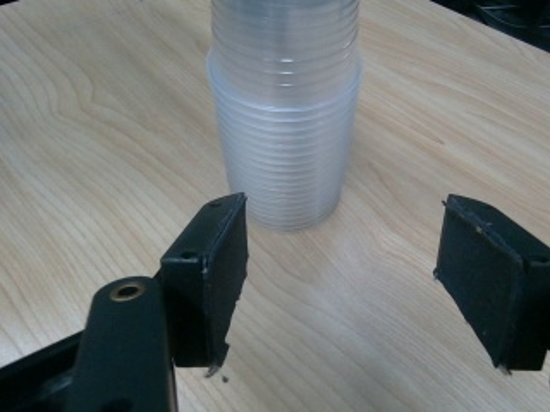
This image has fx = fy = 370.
Prompt: If I'm looking through this camera, how far away is point <428, 95>? A rough figure will do.
Response: 302 millimetres

Prompt: I want to know how far point <186, 182> is from the camera. A rough figure will do.
Response: 248 millimetres

Prompt: Camera-to-point <35, 79> range? A rough figure will do.
Response: 317 millimetres

